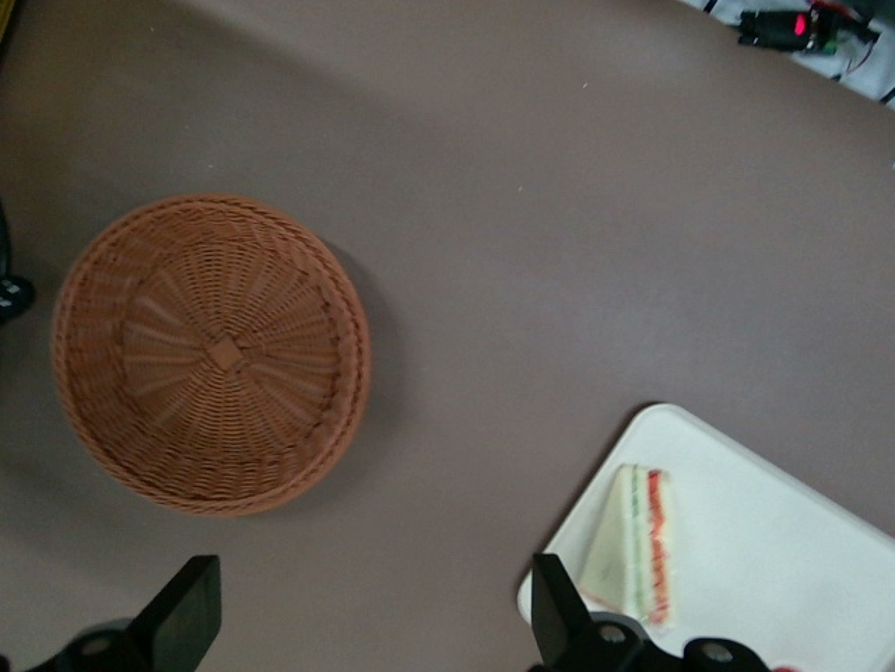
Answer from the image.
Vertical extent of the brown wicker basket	2 in.
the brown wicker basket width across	11 in.
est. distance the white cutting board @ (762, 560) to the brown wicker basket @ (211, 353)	23 in.
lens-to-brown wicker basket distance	20 in.
